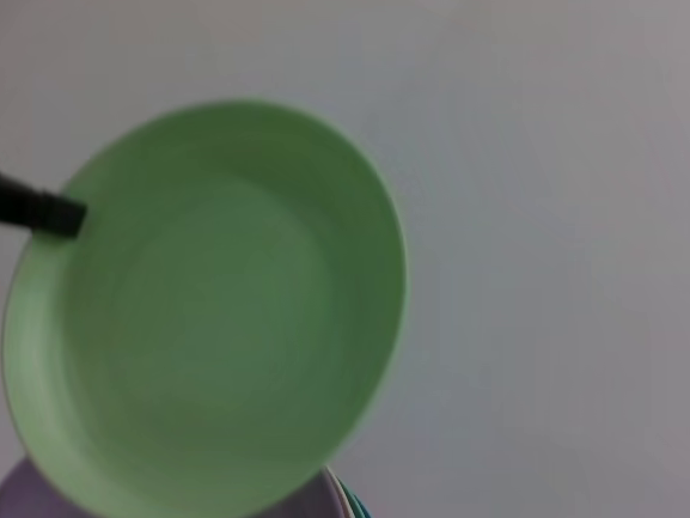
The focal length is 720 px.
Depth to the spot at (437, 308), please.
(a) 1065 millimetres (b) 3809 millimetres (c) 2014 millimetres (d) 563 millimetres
d
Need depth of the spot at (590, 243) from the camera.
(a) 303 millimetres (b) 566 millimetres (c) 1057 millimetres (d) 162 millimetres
b
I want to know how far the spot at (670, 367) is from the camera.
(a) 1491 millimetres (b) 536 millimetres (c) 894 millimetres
b
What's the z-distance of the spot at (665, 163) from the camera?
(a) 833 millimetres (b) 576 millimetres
b
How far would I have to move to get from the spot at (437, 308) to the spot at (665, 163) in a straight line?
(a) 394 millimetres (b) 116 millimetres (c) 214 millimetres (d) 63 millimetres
c
